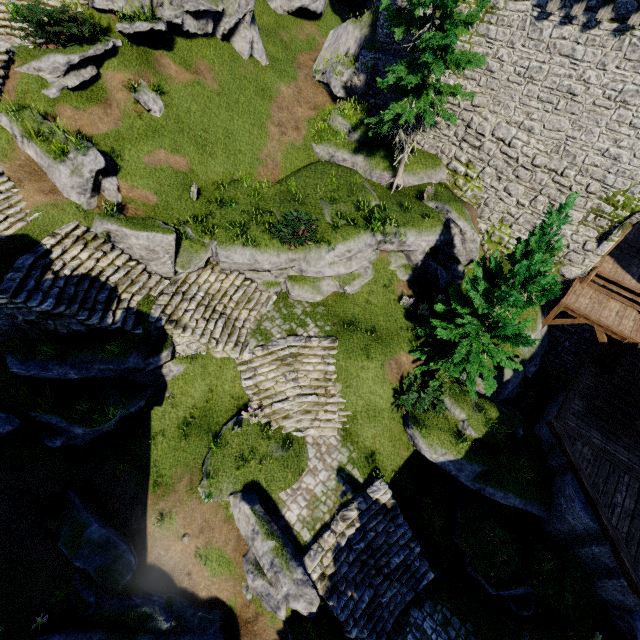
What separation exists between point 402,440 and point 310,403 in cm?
433

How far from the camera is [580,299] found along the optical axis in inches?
580

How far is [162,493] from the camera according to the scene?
476 inches

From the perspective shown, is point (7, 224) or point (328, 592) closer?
point (328, 592)

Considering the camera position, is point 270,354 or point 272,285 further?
point 272,285

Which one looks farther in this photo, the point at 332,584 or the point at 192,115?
the point at 192,115

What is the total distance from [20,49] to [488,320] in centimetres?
2069

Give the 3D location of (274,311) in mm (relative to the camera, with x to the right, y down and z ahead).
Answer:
(-2091, -391, 14703)

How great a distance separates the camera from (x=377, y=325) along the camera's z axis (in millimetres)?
14523

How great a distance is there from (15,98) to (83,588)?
17.3 m

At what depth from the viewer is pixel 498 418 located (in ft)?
44.3

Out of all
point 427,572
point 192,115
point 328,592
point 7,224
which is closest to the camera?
point 328,592

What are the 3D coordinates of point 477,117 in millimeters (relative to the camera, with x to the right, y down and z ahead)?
(7433, -9556, 15102)

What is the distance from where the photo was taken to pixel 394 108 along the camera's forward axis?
41.9 feet

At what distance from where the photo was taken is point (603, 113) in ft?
40.8

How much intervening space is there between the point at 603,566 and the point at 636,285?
11.8 m

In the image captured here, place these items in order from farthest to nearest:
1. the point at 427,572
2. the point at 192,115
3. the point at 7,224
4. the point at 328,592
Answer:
the point at 192,115, the point at 427,572, the point at 7,224, the point at 328,592

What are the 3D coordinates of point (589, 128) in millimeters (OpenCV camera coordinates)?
(10896, -7742, 12938)

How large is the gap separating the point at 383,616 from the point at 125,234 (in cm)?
1680

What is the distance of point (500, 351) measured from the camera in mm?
13031

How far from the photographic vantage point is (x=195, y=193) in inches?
559

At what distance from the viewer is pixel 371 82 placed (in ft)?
57.1

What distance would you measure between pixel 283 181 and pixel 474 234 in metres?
9.67
